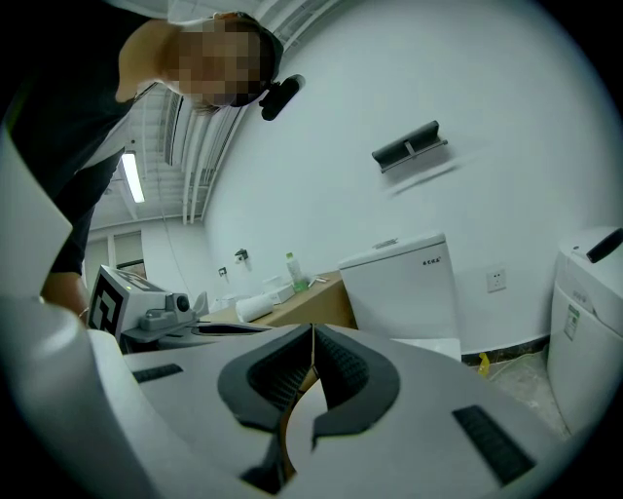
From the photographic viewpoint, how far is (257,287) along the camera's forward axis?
63.68 inches

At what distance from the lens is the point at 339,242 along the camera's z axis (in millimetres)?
804

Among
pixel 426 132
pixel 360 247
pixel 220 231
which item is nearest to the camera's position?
pixel 426 132

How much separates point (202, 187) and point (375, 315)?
310.6cm

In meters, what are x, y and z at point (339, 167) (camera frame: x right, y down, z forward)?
(0.134, -0.440, 0.716)

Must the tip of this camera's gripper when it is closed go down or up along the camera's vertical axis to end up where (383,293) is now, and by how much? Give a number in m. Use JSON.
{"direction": "down", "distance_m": 0.087}

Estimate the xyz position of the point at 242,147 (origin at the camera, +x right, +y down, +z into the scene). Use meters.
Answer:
(-0.810, -1.165, 1.379)

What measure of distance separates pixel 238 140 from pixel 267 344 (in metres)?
2.17

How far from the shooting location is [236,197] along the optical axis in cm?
162.6

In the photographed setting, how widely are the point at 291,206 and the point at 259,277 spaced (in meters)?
0.91

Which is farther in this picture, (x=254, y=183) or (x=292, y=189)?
(x=254, y=183)

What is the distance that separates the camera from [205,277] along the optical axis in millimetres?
2906

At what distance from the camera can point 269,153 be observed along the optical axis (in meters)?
1.09

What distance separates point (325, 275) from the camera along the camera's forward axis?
826 mm

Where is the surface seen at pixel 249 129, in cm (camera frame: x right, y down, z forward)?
(-69.6, -130.7, 125.0)

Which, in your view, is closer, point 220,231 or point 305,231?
point 305,231

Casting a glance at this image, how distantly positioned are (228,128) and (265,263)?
1787 mm

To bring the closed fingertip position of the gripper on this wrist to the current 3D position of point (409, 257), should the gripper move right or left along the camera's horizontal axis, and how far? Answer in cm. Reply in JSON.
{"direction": "right", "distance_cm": 27.1}

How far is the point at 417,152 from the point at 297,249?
87.3 centimetres

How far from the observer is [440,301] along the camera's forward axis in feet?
1.04

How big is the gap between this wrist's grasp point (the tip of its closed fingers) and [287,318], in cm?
30.2

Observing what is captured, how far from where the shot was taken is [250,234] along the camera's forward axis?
4.909 ft

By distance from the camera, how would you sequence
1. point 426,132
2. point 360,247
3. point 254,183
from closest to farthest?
point 426,132 < point 360,247 < point 254,183

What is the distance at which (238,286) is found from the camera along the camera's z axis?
2054mm

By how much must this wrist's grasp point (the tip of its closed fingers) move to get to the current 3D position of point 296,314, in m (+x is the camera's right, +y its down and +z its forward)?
(-0.043, 0.129, 0.288)

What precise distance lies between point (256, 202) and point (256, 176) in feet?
0.80
